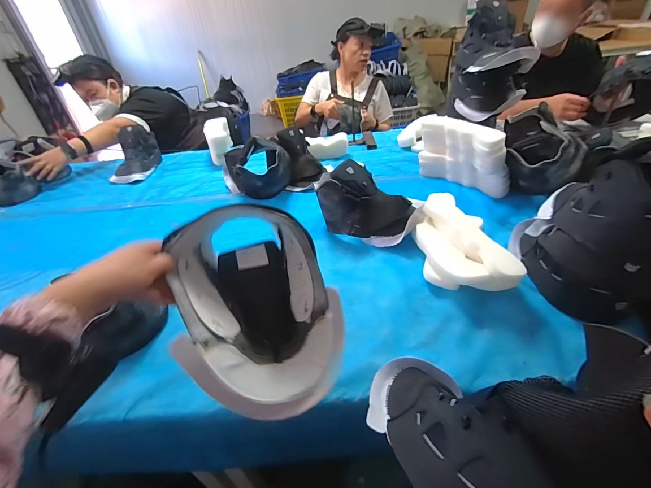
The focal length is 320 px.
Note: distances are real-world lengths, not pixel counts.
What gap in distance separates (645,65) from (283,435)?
5.262 feet

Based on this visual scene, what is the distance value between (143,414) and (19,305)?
0.340 metres

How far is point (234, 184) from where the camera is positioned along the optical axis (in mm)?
1098

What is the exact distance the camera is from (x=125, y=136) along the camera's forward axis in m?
1.255

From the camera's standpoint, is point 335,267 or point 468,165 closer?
point 335,267

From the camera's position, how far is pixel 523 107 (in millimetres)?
1143

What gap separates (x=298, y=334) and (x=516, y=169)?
0.767 meters

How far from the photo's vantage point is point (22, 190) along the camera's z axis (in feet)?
3.910

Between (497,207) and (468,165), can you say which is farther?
(468,165)

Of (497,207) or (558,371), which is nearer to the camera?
(558,371)

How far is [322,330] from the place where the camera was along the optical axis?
0.409 m

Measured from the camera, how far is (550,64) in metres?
1.484

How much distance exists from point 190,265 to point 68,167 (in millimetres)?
1356

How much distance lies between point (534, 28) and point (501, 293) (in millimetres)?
1321

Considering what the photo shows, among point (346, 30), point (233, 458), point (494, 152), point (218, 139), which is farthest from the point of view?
point (346, 30)

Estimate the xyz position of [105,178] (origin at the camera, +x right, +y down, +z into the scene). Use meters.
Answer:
(-0.885, -0.262, 1.286)

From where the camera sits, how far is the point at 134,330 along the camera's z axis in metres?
0.569

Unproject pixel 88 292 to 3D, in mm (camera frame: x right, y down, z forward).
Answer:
(-211, 44, 283)

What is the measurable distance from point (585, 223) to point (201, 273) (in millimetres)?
594

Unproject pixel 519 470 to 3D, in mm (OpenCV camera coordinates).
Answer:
(157, 183, 256)

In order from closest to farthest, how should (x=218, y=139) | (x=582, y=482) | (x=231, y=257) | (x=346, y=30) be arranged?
(x=582, y=482) < (x=231, y=257) < (x=218, y=139) < (x=346, y=30)

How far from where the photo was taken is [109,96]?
1495 millimetres

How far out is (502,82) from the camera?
95.4cm
